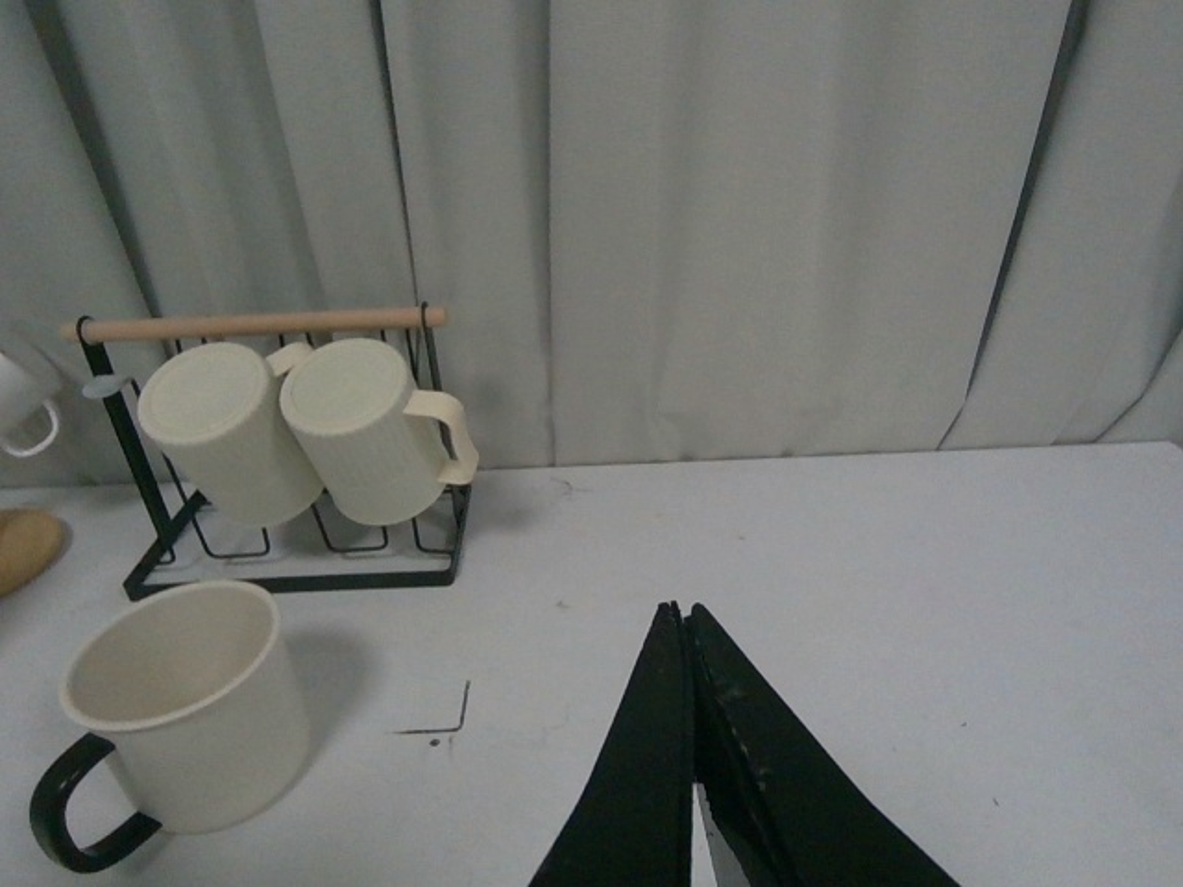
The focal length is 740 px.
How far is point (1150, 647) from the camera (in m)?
0.45
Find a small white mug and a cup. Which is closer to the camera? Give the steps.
Small white mug: pixel (211, 401), depth ≈ 41.4 cm
Cup: pixel (219, 706), depth ≈ 31.6 cm
Depths: 31.6 < 41.4
Closer: cup
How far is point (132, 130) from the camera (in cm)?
47.2
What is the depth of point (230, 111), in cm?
45.4
